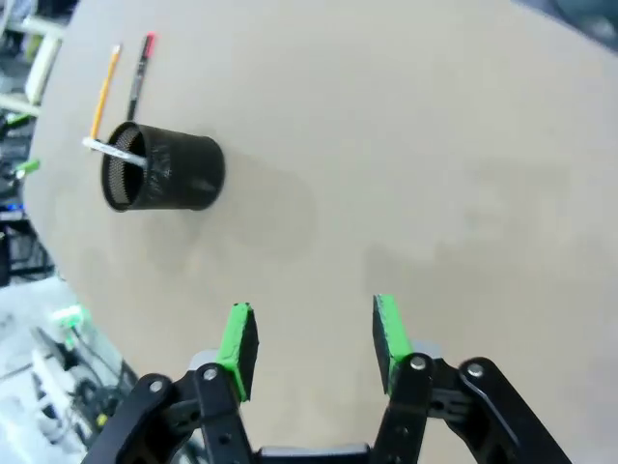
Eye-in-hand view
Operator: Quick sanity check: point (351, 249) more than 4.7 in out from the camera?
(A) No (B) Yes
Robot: B
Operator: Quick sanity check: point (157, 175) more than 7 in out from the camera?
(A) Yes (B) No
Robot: A
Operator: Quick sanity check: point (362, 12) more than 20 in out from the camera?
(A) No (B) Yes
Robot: A
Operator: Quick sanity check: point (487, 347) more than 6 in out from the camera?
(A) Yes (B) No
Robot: A
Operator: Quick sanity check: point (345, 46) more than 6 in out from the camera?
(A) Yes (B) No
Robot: A
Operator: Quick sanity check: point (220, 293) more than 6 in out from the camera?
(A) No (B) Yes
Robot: B
